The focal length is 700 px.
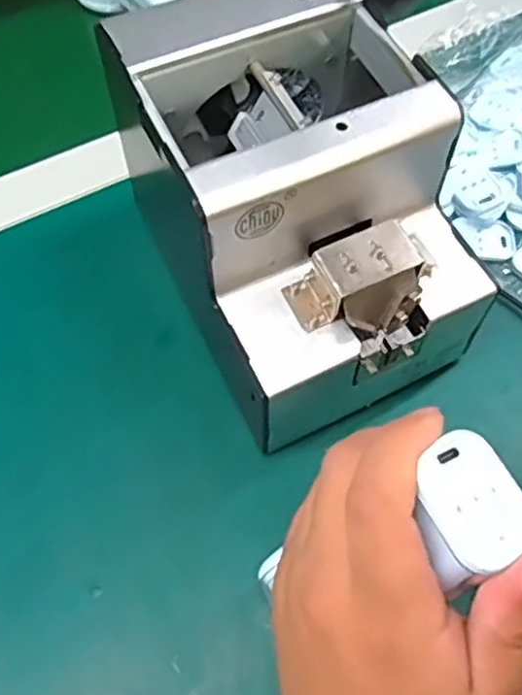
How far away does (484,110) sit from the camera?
1.520 ft

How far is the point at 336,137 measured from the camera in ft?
0.930

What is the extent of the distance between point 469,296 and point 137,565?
201 millimetres

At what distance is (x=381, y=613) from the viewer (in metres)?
0.205

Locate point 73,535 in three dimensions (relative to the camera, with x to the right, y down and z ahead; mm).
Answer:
(-89, 89, 356)

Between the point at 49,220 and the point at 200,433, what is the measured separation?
0.170 m

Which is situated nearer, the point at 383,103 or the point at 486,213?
the point at 383,103

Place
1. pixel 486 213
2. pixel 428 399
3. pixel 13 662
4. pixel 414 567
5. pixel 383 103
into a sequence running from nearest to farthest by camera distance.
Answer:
pixel 414 567 → pixel 383 103 → pixel 13 662 → pixel 428 399 → pixel 486 213

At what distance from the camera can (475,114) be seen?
46.6 cm

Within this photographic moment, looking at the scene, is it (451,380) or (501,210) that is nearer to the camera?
(451,380)

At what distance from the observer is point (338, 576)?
21.6cm

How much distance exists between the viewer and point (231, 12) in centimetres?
31.6

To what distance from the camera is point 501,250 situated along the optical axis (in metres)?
0.427

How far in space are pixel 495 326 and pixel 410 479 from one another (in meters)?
0.219

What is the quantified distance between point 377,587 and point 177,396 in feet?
0.659

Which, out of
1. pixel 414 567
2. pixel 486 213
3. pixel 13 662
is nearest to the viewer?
pixel 414 567

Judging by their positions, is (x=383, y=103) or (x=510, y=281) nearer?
(x=383, y=103)

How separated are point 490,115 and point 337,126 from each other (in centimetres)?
22.4

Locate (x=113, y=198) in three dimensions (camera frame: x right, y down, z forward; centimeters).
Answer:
(-9.1, -9.3, 43.3)

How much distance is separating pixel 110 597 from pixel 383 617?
6.98 inches

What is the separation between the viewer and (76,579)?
34.8 cm

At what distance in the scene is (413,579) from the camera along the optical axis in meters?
0.204

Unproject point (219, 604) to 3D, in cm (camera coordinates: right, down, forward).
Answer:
(-1.9, 11.7, 34.1)
